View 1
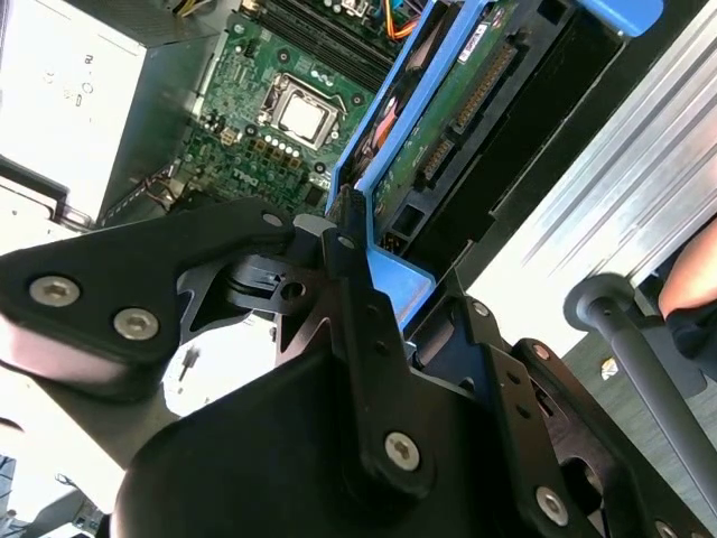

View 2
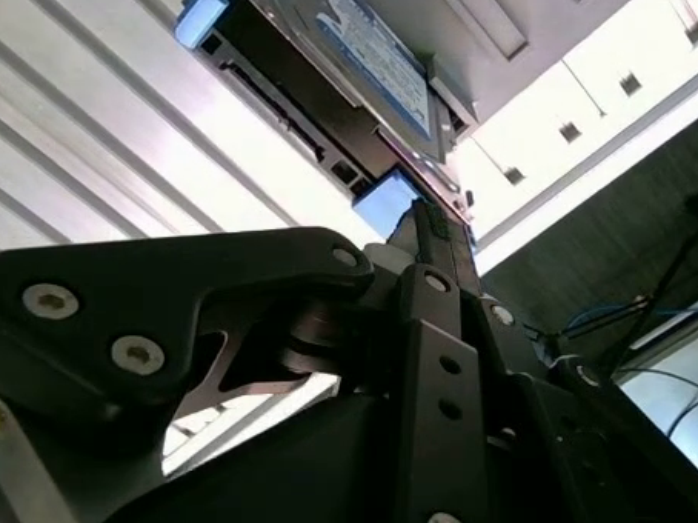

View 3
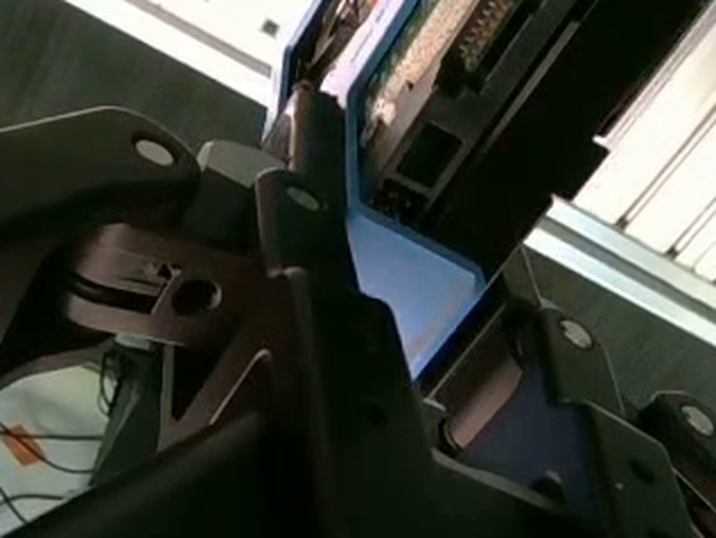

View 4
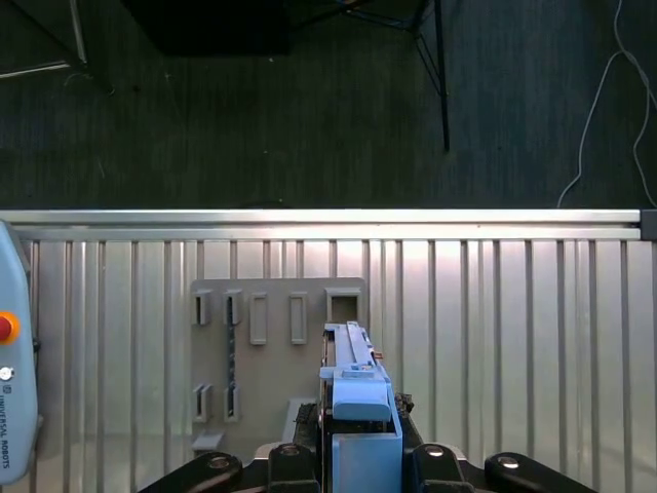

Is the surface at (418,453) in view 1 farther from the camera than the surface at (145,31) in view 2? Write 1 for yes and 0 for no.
0

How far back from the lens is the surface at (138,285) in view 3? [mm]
Around 105 mm.

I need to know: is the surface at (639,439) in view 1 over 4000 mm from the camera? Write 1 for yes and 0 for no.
0

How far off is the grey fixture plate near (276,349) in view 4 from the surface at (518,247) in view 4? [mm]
Around 316 mm.

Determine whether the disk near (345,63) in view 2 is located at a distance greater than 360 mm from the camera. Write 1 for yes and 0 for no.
0

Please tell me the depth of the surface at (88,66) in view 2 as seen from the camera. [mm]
Around 344 mm.

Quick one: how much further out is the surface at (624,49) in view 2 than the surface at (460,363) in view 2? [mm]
Around 223 mm.

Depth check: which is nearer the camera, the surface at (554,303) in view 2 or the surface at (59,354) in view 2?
The surface at (59,354) in view 2.

